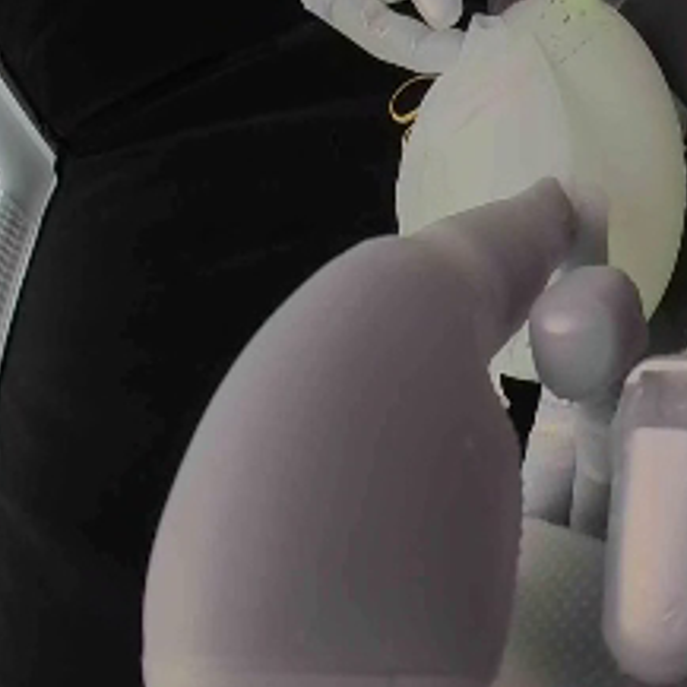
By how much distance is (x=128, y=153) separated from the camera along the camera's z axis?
124.8cm

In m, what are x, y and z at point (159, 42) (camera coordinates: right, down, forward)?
(-0.589, -0.681, 1.145)

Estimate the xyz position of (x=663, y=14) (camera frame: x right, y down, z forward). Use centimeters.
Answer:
(16.0, -14.7, 15.7)

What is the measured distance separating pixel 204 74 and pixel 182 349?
70.2cm

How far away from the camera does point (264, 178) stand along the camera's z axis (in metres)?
1.05

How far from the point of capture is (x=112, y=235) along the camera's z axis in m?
1.16

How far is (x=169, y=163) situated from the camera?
116.9 cm

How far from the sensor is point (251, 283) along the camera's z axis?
0.97 meters

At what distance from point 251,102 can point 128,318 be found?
547mm

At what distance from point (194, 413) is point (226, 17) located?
86.7 centimetres

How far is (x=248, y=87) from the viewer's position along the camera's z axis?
1.15 meters

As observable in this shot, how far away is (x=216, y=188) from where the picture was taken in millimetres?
1084

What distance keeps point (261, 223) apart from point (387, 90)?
15.94 inches

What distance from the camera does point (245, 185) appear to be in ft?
3.47

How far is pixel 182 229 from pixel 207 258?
12.1 centimetres

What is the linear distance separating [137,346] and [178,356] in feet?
0.44

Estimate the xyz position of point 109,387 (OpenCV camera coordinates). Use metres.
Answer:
(-0.578, 0.086, 1.009)

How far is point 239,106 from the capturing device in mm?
1141
